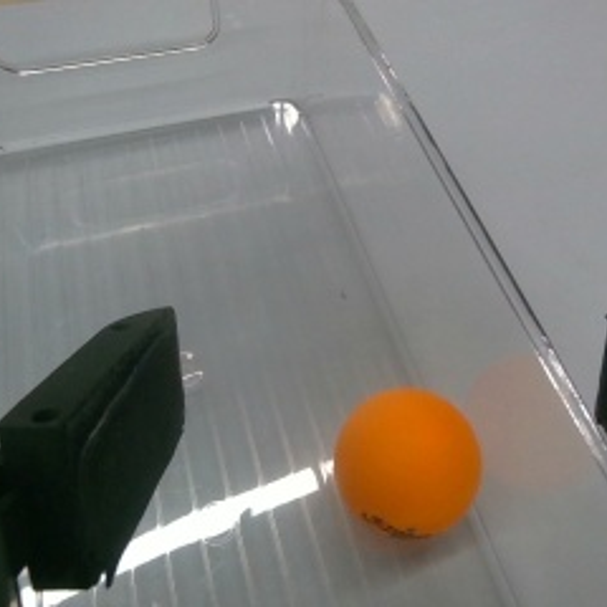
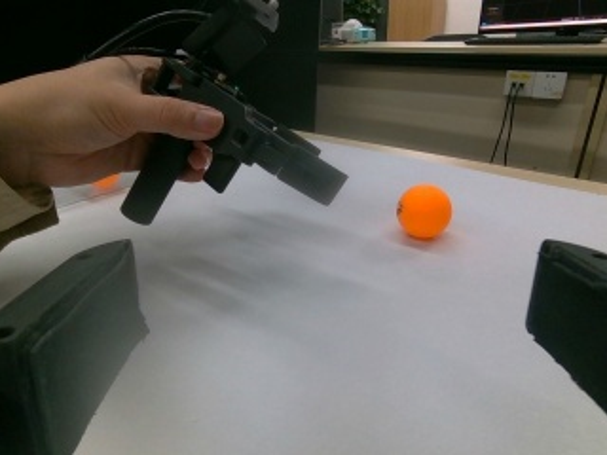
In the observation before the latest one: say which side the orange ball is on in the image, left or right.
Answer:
right
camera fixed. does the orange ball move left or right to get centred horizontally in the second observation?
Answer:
left
